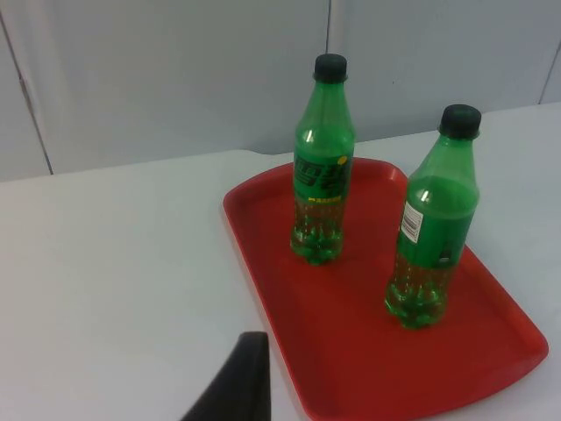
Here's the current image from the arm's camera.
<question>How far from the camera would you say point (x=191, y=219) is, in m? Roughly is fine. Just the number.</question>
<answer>0.68</answer>
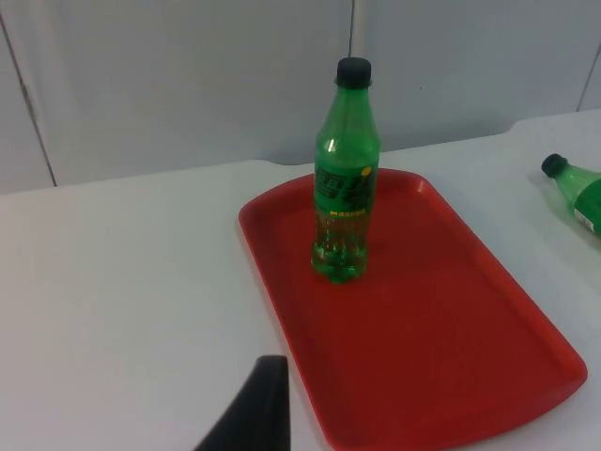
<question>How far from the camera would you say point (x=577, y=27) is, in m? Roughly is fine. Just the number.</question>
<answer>0.82</answer>
